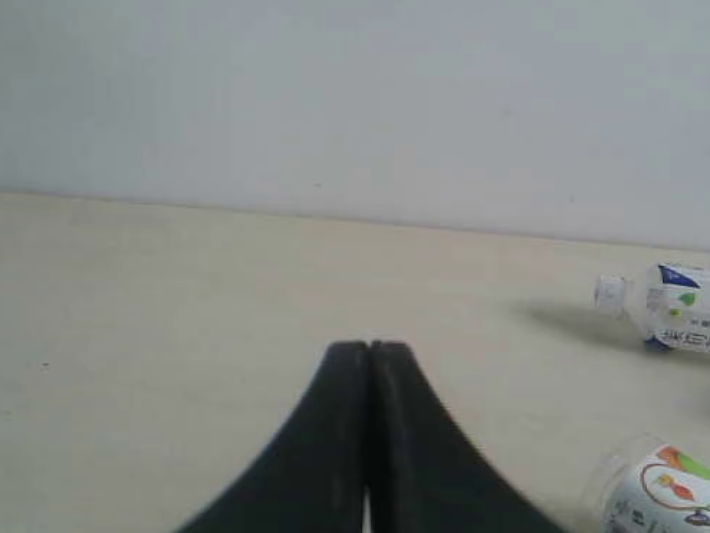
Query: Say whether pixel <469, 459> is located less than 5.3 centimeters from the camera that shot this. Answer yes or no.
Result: no
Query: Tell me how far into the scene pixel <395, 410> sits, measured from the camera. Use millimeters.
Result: 94
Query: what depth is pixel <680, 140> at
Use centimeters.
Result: 65.0
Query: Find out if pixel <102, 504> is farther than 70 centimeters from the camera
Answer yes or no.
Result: no
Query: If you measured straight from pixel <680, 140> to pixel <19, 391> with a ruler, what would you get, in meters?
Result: 0.579
